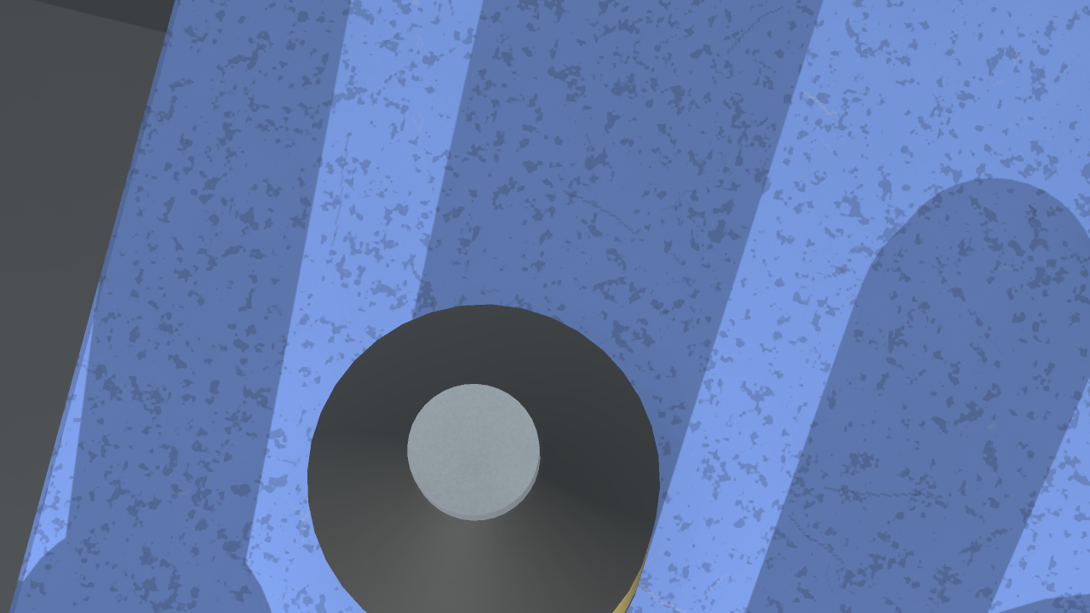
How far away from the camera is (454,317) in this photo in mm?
877

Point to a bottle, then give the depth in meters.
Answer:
(484,470), 0.800 meters

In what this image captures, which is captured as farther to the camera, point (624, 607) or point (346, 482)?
point (624, 607)

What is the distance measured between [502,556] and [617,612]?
16.4 centimetres

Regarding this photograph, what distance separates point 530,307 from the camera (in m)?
1.119

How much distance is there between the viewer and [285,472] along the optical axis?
111.2 cm

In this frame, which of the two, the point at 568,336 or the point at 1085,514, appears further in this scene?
the point at 1085,514

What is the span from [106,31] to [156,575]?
794mm

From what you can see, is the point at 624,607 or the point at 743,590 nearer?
the point at 624,607

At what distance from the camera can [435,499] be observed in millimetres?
799

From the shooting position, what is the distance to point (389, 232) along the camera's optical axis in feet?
3.682

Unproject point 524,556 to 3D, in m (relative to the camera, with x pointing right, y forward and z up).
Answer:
(-0.005, 0.838, -0.059)

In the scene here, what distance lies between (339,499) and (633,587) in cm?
14.7

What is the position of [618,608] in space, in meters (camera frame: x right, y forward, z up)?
(0.020, 0.971, -0.083)

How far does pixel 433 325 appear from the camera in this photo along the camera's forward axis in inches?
34.44

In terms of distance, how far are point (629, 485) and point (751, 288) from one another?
0.866 feet

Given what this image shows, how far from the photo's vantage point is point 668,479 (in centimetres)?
111.1

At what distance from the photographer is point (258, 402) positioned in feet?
3.660
